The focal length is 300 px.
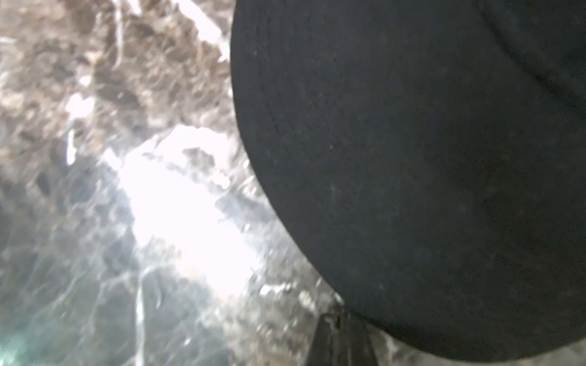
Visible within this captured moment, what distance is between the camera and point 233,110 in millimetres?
104

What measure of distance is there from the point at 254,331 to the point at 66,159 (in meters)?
0.082

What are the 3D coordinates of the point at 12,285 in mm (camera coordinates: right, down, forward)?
(-89, 30, 116)

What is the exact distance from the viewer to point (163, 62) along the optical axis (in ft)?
0.351

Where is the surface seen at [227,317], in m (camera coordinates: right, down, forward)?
(-0.020, 0.041, 0.106)

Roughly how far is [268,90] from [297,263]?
0.057 metres

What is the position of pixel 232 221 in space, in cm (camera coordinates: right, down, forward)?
(-1.9, 1.1, 10.5)

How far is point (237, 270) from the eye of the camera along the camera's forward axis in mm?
106

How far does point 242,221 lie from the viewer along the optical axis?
0.344ft

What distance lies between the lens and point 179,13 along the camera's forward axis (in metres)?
0.106

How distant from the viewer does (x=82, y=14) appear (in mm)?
110

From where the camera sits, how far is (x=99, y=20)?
109 millimetres

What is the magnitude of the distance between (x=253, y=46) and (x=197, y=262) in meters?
0.071

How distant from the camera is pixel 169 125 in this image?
10.7cm

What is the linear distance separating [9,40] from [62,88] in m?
0.024

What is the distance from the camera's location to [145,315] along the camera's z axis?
11.0 centimetres
